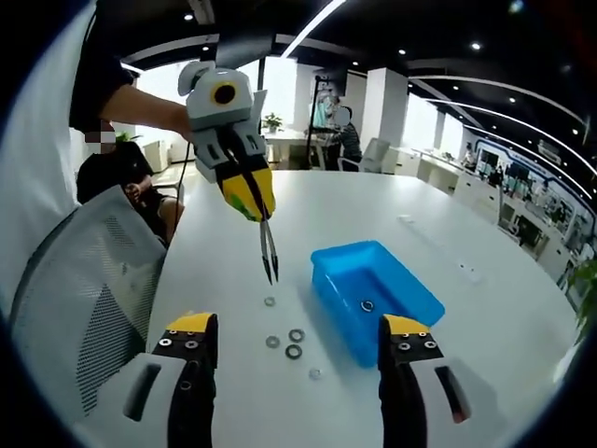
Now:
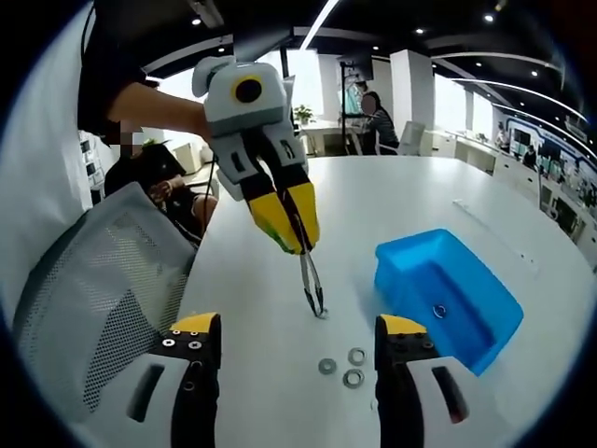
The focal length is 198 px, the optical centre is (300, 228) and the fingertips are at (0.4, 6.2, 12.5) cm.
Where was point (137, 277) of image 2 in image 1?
[117, 273]
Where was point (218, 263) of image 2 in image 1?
[186, 261]
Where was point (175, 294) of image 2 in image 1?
[148, 289]
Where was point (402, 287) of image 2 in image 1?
[333, 286]
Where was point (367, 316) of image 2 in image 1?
[304, 306]
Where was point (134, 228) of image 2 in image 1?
[116, 226]
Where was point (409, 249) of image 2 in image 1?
[342, 256]
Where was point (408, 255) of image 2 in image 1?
[341, 261]
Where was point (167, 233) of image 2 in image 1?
[143, 233]
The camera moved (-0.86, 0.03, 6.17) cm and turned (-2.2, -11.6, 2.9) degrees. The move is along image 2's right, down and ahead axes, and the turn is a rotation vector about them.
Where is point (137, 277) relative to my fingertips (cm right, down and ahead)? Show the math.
Match in image 1: (117, 273)
Lens distortion: too large to triangulate
Depth ~ 18.9 cm
Right of the camera ~ -21.5 cm
Down from the camera ~ 6.5 cm
From the fingertips = (right, down, depth) - fingertips = (-21.5, 6.5, 18.9) - (0.4, 6.2, 12.5) = (-21.9, 0.3, 6.4) cm
If I closed now, would that point be between the fingertips? no
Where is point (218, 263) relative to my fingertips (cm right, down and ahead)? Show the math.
Match in image 1: (186, 261)
Lens distortion: too large to triangulate
Depth ~ 26.8 cm
Right of the camera ~ -11.9 cm
Down from the camera ~ 5.1 cm
From the fingertips = (right, down, depth) - fingertips = (-11.9, 5.1, 26.8) - (0.4, 6.2, 12.5) = (-12.3, -1.1, 14.3) cm
If I closed now, would that point be between the fingertips? no
